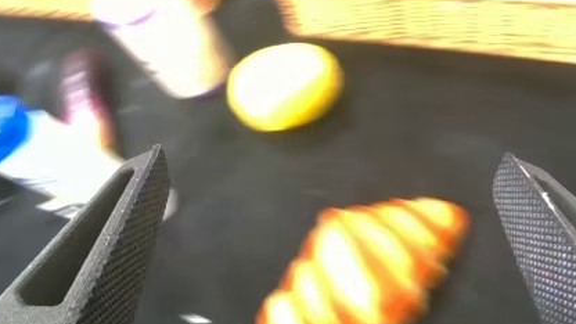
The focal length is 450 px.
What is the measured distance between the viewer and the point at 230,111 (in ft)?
1.39

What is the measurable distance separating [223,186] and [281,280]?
0.332ft

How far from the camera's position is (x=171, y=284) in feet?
1.21

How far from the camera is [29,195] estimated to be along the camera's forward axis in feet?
1.55

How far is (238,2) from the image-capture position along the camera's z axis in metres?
0.48

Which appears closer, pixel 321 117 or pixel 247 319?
pixel 247 319

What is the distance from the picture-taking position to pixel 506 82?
334 millimetres

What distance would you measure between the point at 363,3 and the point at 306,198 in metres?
0.16

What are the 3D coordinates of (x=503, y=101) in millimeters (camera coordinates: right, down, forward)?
(158, -44, 329)

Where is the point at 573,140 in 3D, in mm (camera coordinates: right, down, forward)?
(193, -14, 299)

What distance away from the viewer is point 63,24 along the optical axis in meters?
0.58

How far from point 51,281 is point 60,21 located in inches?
23.42

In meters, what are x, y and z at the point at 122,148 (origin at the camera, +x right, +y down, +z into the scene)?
(-0.165, -0.013, 0.453)

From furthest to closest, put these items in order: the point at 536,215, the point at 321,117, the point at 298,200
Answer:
the point at 321,117 → the point at 298,200 → the point at 536,215

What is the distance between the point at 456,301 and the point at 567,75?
180 mm

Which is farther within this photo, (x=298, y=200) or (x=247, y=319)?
(x=298, y=200)

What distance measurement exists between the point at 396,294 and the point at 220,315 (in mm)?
143

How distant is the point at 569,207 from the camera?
0.09 metres

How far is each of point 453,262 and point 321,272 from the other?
9.0cm

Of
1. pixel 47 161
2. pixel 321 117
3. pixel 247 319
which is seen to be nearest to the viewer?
pixel 47 161

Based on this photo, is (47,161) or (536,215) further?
(47,161)

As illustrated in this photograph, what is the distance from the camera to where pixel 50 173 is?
304mm

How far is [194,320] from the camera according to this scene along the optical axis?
1.143ft
